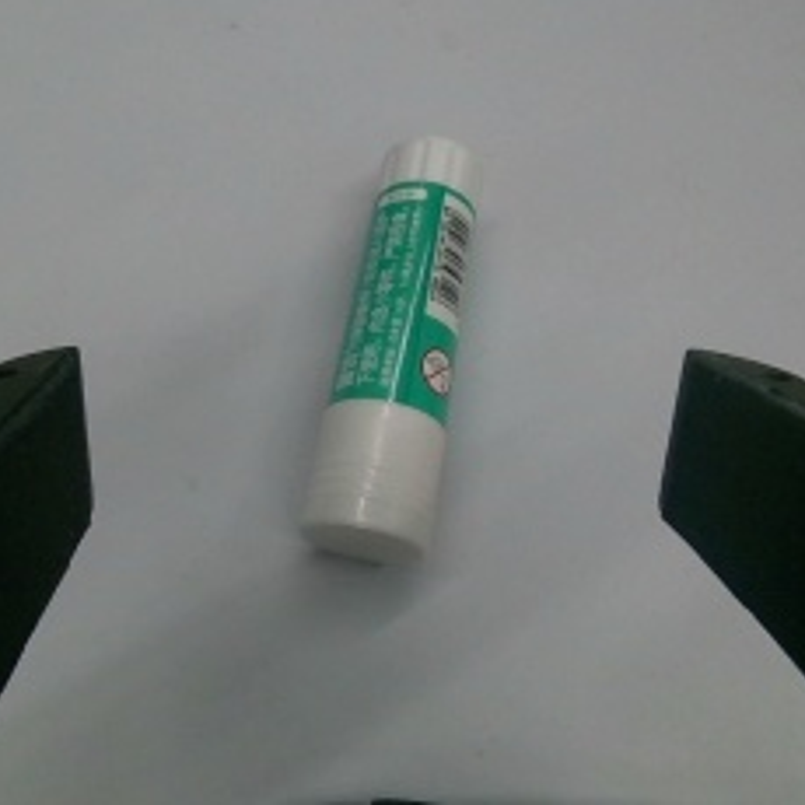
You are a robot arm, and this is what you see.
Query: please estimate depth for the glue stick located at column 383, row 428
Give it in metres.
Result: Approximately 0.147 m.
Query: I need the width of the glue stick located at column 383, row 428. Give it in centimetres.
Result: Approximately 2.2 cm.
